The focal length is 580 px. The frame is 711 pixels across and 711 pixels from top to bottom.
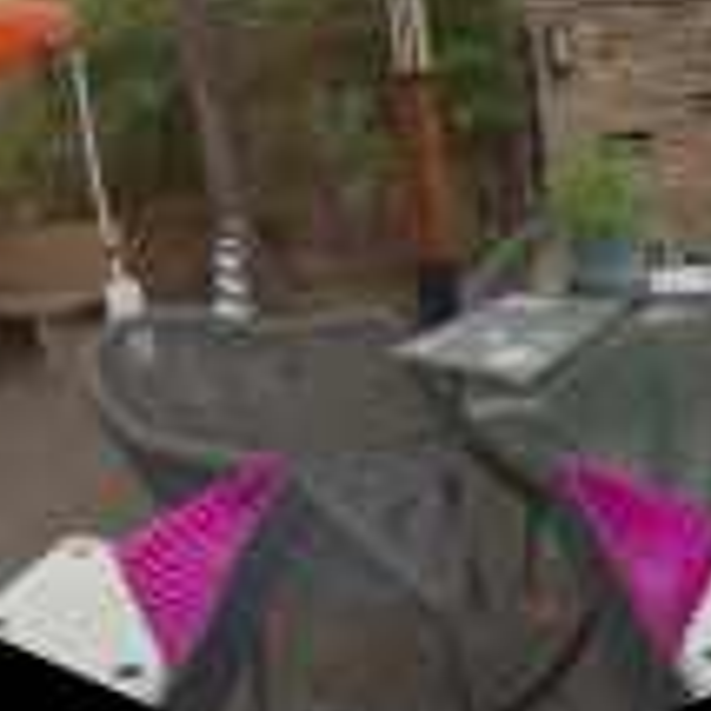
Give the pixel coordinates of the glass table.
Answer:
(674,375)

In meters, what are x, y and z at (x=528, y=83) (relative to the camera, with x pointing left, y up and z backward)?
(-1.040, 1.634, -3.132)

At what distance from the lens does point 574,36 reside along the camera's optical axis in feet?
9.677

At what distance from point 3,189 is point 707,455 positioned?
4417mm

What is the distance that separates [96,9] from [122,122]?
0.802 m

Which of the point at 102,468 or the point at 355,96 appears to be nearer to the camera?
the point at 102,468

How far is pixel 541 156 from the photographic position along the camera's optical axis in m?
3.293

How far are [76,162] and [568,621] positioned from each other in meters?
3.634

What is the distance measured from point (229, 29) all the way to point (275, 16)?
1.359ft

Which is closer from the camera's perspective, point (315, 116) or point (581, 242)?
point (581, 242)

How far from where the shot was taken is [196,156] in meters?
3.352

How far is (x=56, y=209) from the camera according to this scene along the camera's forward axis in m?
3.488

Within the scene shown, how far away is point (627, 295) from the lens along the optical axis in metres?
0.853

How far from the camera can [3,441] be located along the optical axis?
210.8cm

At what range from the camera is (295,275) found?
3739 millimetres

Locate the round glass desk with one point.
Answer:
(674, 428)

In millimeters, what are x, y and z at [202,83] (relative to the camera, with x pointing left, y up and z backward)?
(906, 1489, -2947)

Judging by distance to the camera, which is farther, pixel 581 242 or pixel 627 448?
pixel 581 242

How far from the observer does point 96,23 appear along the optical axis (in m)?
2.987
